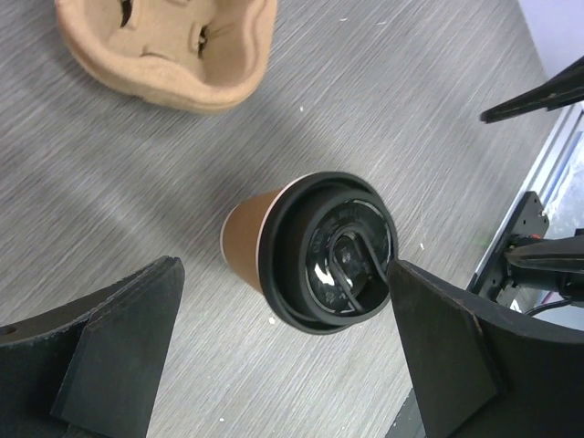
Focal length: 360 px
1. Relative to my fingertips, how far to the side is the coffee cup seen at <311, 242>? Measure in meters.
right: 0.013 meters
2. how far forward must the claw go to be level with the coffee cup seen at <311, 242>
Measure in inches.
~0.9 inches
